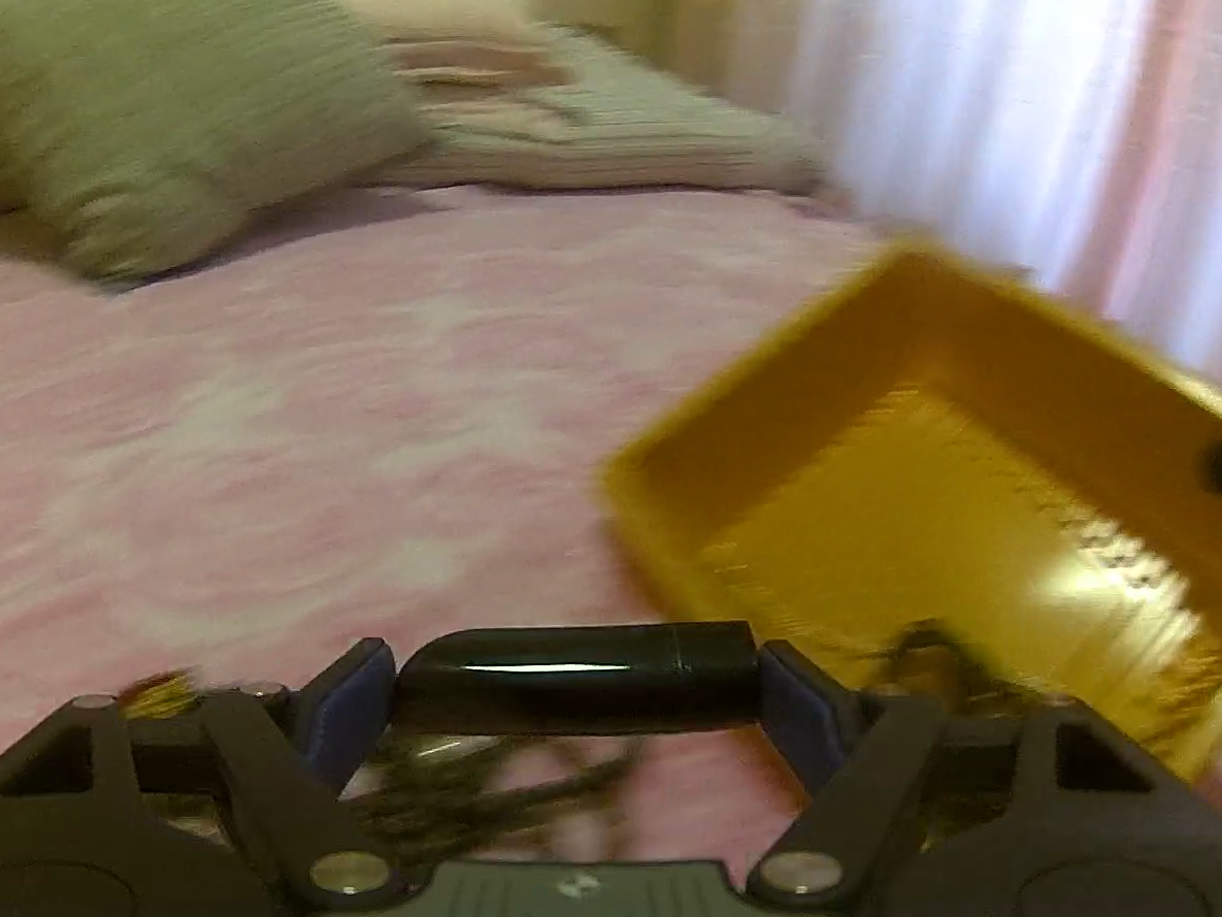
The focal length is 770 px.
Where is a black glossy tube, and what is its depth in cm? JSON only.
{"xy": [578, 674], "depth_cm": 12.8}
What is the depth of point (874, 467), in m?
0.376
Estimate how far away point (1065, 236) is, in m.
1.179
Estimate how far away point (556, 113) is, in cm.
92.8
